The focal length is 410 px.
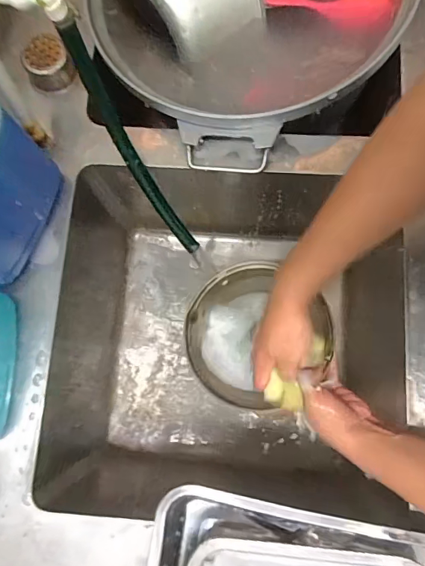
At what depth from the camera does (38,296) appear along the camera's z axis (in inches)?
22.11

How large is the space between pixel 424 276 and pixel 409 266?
0.02 metres

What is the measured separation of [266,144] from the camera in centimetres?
55.3

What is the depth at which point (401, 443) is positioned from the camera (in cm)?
44.8

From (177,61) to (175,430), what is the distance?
63.7 cm

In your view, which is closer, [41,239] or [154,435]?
[41,239]

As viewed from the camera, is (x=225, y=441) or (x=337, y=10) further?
(x=225, y=441)

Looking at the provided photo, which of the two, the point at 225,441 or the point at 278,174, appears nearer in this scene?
the point at 278,174

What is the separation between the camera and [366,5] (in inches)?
22.85

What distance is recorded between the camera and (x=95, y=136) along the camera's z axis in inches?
24.22

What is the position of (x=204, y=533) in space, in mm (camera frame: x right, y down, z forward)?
(-9, 295, 490)

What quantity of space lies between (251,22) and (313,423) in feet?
1.78

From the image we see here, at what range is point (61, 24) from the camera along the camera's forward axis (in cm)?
39.7

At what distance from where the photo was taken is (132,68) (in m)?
0.55

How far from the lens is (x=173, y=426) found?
31.55 inches

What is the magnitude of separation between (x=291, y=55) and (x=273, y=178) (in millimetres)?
177

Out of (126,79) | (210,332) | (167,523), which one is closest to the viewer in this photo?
(167,523)

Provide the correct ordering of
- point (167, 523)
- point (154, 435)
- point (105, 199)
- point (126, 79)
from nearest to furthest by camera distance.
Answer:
1. point (167, 523)
2. point (126, 79)
3. point (105, 199)
4. point (154, 435)

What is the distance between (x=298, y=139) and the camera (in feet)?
1.85

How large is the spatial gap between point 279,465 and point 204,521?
12.26 inches

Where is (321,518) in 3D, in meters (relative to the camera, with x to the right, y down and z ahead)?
(0.114, 0.247, 0.434)

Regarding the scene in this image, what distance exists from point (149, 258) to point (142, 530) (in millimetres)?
508

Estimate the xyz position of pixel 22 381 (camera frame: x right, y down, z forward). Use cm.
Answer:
(-24.6, 12.7, 53.9)
